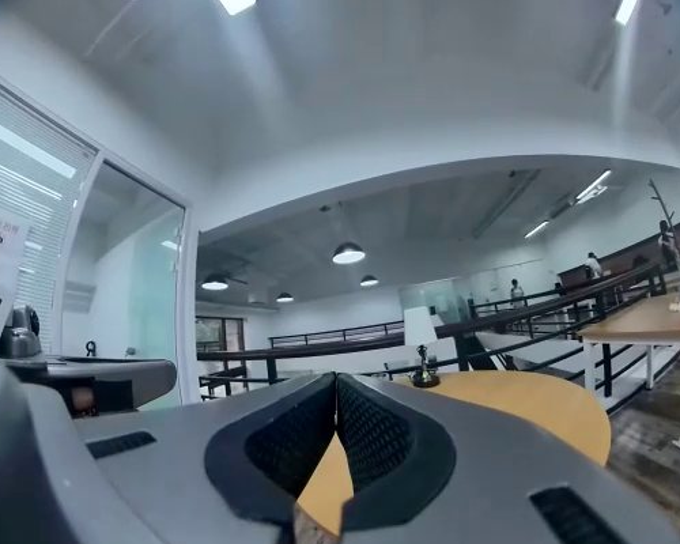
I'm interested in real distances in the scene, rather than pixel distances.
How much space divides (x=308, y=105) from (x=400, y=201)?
2.737 m

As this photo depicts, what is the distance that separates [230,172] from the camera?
1.963m

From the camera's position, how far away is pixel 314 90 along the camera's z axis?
73.78 inches

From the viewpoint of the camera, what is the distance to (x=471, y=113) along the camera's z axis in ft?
4.702

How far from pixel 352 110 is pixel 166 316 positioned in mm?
2517

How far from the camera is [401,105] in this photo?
163.8cm

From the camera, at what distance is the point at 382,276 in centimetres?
593.1

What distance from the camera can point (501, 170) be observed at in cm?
140.8

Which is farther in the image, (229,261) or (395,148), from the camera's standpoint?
(229,261)

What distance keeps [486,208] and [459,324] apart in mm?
4755

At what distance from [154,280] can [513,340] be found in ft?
20.317

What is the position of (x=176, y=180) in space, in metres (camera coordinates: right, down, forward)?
(-1.559, -0.885, 1.570)

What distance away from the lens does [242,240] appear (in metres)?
4.508

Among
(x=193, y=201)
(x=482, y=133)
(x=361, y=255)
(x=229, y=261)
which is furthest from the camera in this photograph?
(x=229, y=261)

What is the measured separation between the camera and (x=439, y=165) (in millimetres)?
1383

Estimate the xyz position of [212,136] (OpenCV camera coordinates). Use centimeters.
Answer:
(-158.0, -169.8, 207.0)

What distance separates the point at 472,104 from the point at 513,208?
4222 mm

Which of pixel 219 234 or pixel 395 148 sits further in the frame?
pixel 219 234

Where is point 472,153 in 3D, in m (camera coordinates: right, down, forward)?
(1.040, -0.941, 1.333)

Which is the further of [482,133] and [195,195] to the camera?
[195,195]

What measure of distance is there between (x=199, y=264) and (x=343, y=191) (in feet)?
13.789

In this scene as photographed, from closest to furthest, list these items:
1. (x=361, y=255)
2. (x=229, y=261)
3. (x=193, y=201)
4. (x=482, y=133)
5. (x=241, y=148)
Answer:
(x=482, y=133), (x=193, y=201), (x=241, y=148), (x=361, y=255), (x=229, y=261)

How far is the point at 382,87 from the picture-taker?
1.757 metres
